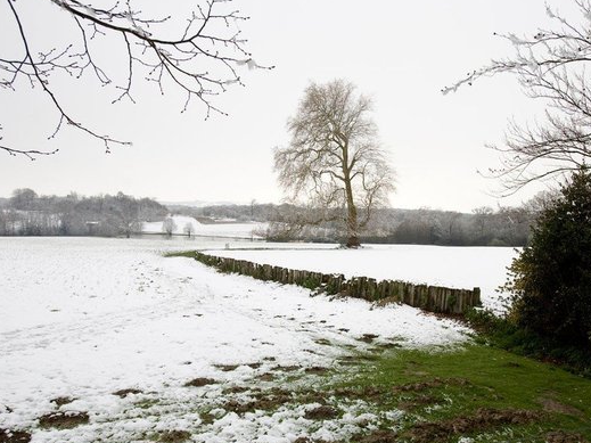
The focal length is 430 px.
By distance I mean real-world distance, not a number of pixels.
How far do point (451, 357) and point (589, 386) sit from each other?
2366mm

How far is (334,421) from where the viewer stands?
17.0 feet

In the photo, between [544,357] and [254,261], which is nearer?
[544,357]

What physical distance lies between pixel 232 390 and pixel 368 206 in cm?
2575

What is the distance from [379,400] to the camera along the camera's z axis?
19.2 feet

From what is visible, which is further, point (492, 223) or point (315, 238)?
point (492, 223)

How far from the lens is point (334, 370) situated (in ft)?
24.2

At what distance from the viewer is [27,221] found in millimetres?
85722

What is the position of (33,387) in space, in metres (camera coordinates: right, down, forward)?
(-3.86, 2.50, 6.74)

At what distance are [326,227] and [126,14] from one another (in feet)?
94.6

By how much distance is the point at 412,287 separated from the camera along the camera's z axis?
40.1ft

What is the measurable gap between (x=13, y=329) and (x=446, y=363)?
33.1ft

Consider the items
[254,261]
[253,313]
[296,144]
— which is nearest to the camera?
[253,313]

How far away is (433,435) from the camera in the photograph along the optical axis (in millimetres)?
4678

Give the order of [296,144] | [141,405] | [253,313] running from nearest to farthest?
[141,405]
[253,313]
[296,144]

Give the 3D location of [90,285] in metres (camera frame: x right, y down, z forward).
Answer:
(-8.12, 2.63, 18.23)

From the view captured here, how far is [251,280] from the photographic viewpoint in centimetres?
1907

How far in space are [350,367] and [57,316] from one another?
9.01m

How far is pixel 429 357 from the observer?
317 inches

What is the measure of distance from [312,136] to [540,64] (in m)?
26.9

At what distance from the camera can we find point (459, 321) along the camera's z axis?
10.6 m

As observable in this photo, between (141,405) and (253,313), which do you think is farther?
(253,313)

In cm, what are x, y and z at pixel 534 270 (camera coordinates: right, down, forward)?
(516, 105, 873)
